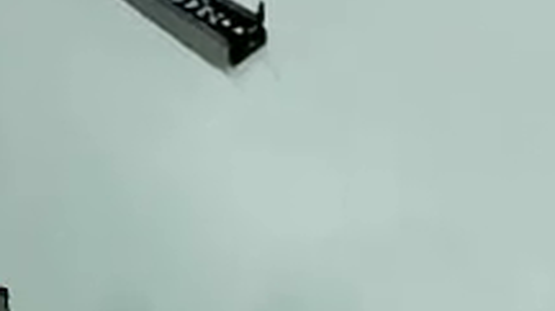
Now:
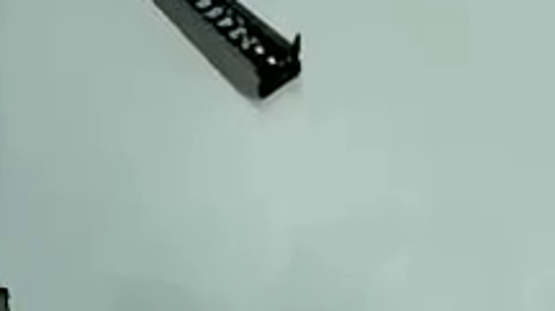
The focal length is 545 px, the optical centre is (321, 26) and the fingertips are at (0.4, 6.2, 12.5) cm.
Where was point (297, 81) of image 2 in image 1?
[265, 49]
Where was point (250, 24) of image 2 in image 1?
[215, 2]
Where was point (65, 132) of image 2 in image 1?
[46, 119]
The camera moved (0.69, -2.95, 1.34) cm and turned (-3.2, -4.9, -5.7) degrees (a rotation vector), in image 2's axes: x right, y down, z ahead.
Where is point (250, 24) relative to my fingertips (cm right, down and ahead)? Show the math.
Same point in image 1: (215, 2)
Lens distortion: small
Corrected for the turn = (215, 2) rotated by (3.2, 4.9, 5.7) degrees = (267, -36)
Shift in y = -36 - 24 = -60 px
Pixels from centre = -36 - 26 = -62 px
Depth = (focal length * move down - pixels from centre * move ahead) / shift = (545 * (-2.95) - (-62) * 1.34) / (-60) = (-1607.75 - (-83.08)) / (-60) = -1524.67 / (-60) = 25.4 cm
Right of the camera = (x - centre x) * depth / focal length = (250 - 321) * 25.4 / 545 = -3.3 cm
Down from the camera = (y - centre y) * depth / focal length = (24 - 26) * 25.4 / 545 = -0.1 cm
From the fingertips = (right, down, depth) - fingertips = (-3.3, -0.1, 25.4) - (0.4, 6.2, 12.5) = (-3.7, -6.3, 12.9) cm
Would closing now pinch that exact spot? no
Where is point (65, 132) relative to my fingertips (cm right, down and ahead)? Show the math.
Same point in image 1: (46, 119)
Lens distortion: large, but it mostly cancels out here
Corrected for the turn = (46, 119) rotated by (3.2, 4.9, 5.7) degrees = (98, 61)
Shift in y = 61 - 132 = -71 px
Pixels from centre = 61 - 26 = 35 px
Depth = (focal length * move down - pixels from centre * move ahead) / shift = (545 * (-2.95) - 35 * 1.34) / (-71) = (-1607.75 - 46.9) / (-71) = -1654.65 / (-71) = 23.3 cm
Right of the camera ~ -12.0 cm
Down from the camera ~ 5.0 cm
From the fingertips = (right, down, depth) - fingertips = (-12.0, 5.0, 23.3) - (0.4, 6.2, 12.5) = (-12.4, -1.2, 10.8) cm
Would closing now pinch that exact spot? no
